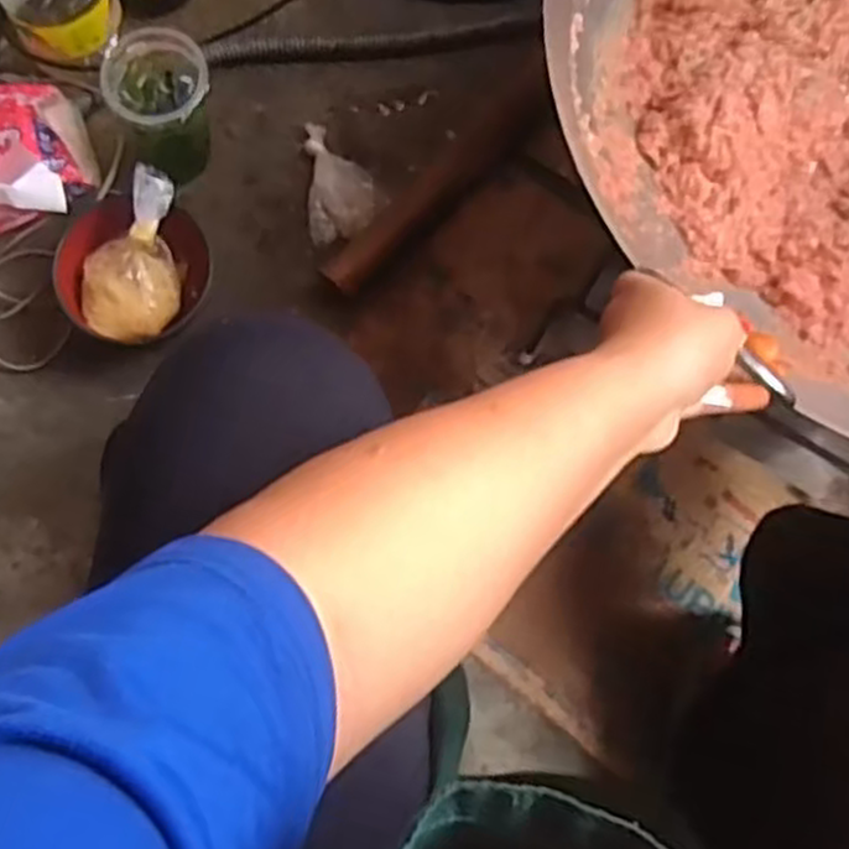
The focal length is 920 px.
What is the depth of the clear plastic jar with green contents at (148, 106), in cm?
86.1
